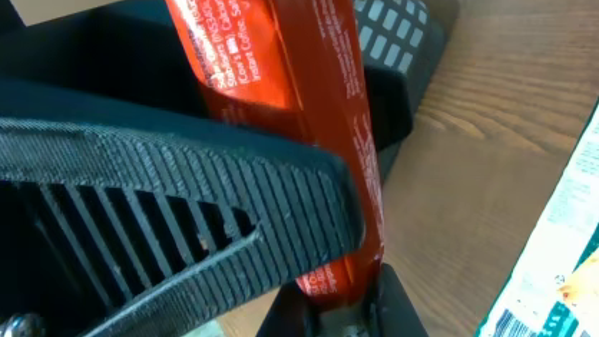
**From this vantage point, how far off is the point at (159, 333), in centimeters? A rough figure will do.**
8

**Which is nearer to the camera, would you say: the point at (454, 88) or the point at (197, 266)?**
point at (197, 266)

**The point at (411, 323) to the point at (159, 333), how far, in centimeters? A rough figure will do.**
4

**The point at (510, 309) or the point at (411, 323): which one is farther away from the camera?**
point at (510, 309)

**How far is the point at (232, 93) from the point at (197, 266), in centimeters? A rough figure will do.**
3

**Find the distance between the point at (348, 280) and the camera. (in centimeters) A rough figure will do.**
8

**Find the depth of the point at (232, 93). (in centimeters) A rough figure will do.**
7

